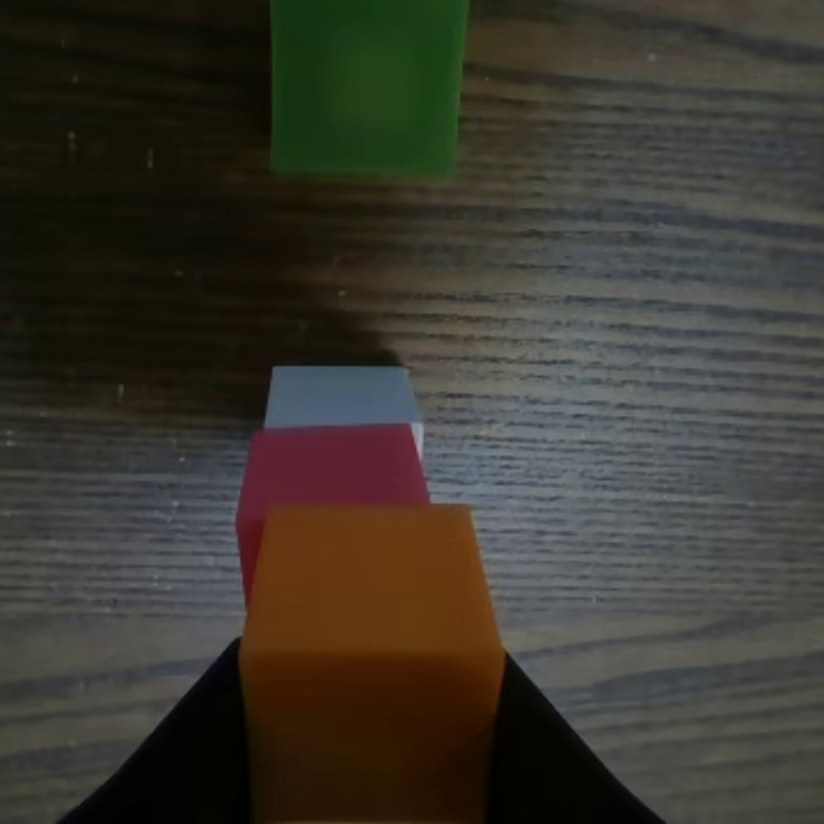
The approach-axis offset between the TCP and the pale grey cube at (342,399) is 4.6 centimetres.
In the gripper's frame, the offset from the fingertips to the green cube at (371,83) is 0.1 centimetres to the left, 7.0 centimetres up and 3.8 centimetres forward.
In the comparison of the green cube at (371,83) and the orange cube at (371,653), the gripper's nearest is the orange cube.
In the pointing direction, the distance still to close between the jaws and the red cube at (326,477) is 2.1 centimetres.
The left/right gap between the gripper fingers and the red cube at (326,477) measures 0.6 centimetres to the left.
